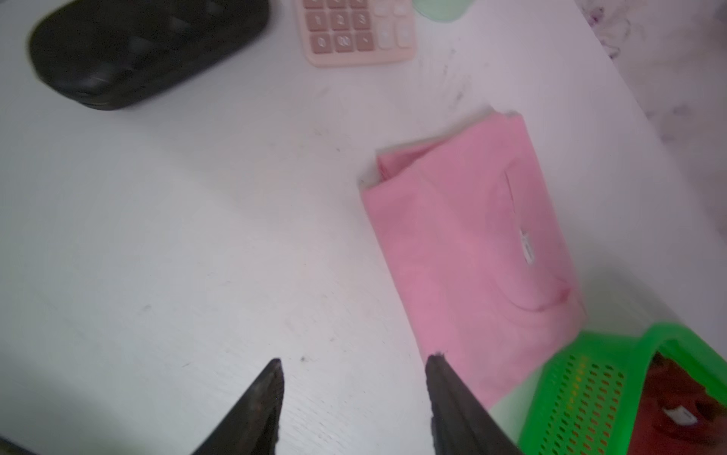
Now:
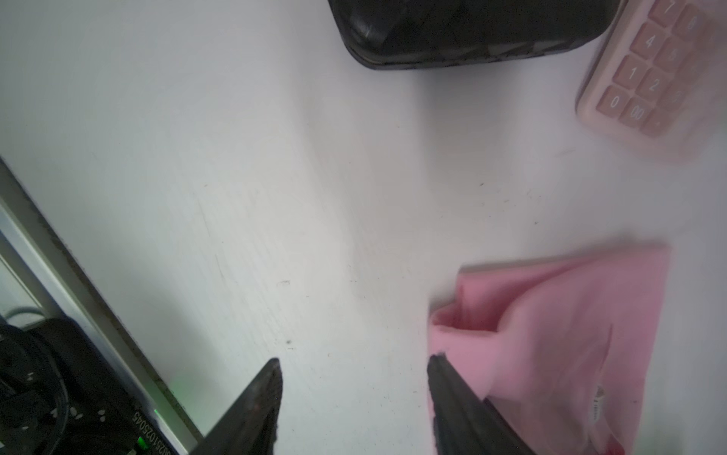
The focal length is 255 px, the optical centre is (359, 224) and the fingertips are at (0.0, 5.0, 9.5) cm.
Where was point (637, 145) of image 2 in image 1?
[366, 60]
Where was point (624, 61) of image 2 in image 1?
[307, 17]
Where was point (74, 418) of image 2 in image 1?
out of view
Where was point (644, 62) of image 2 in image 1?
[321, 10]
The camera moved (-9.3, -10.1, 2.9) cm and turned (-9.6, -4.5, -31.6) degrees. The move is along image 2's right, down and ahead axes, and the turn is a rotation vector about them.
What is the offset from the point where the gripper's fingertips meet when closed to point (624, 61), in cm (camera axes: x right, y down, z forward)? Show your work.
Same point in image 1: (307, 17)
Lens distortion: small, but non-square pixels can throw off triangulation
Depth by eye ≈ 16.3 cm
Right of the camera ≈ 17.0 cm
Down from the camera ≈ -9.8 cm
From the fingertips = (right, down, depth) − fingertips = (17.0, -9.8, 16.3) − (0.0, 5.0, 9.5) = (17.0, -14.8, 6.8) cm
If I closed now, would that point be between the fingertips? no
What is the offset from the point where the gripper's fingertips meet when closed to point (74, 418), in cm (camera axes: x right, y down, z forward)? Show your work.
Same point in image 1: out of view, so can't triangulate
Depth by eye ≈ 16.3 cm
Right of the camera ≈ -18.3 cm
Down from the camera ≈ 11.7 cm
From the fingertips = (right, down, depth) − fingertips = (-18.3, 11.7, 16.3) − (0.0, 5.0, 9.5) = (-18.3, 6.7, 6.8) cm
If I closed now, would that point be between the fingertips? no
